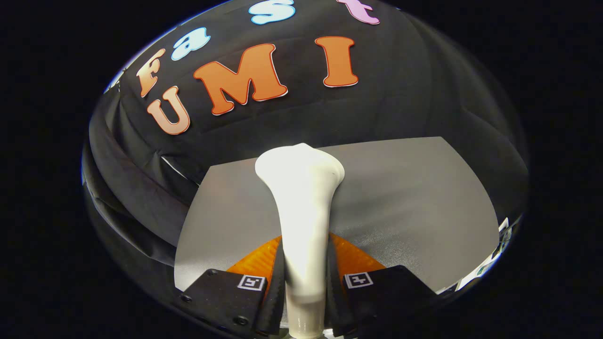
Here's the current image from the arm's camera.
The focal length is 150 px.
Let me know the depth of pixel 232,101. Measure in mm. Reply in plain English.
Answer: The depth of pixel 232,101 is 556 millimetres.
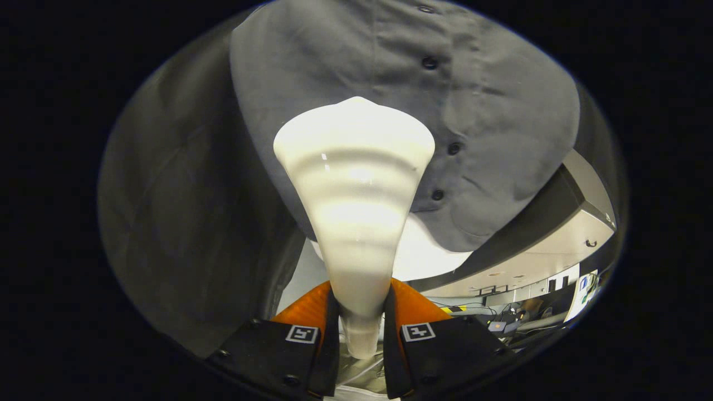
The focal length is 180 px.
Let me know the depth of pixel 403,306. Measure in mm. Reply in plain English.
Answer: The depth of pixel 403,306 is 96 millimetres.
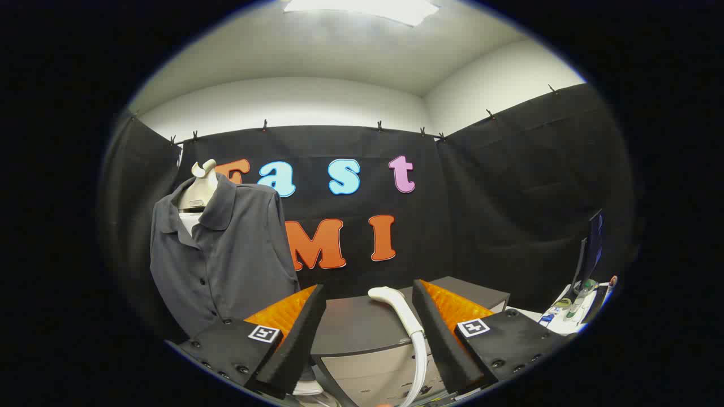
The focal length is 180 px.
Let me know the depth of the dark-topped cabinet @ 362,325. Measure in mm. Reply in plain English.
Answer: The depth of the dark-topped cabinet @ 362,325 is 385 millimetres.
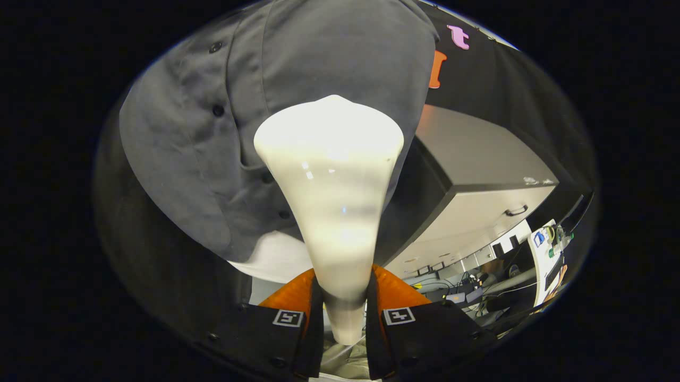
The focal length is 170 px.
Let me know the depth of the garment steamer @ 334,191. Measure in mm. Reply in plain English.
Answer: The depth of the garment steamer @ 334,191 is 104 millimetres.
